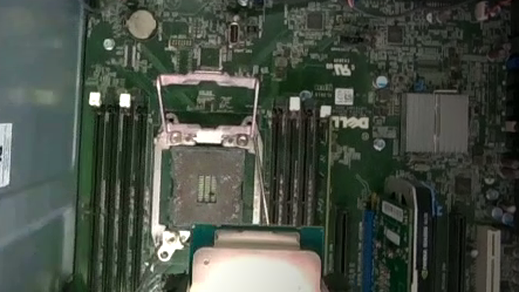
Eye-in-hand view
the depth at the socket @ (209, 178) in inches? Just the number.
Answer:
12.8
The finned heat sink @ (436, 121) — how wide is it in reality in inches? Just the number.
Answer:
1.8
